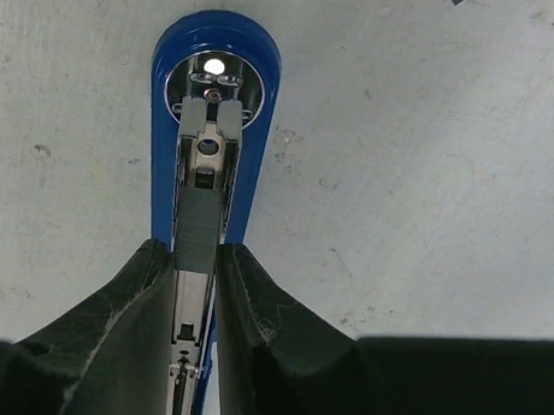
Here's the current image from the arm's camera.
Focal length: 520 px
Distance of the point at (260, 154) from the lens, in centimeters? About 16.3 cm.
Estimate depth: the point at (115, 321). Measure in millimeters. About 82 mm.
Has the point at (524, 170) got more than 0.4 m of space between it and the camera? No.
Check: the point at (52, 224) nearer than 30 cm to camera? Yes.
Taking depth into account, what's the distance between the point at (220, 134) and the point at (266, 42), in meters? About 0.031 m.
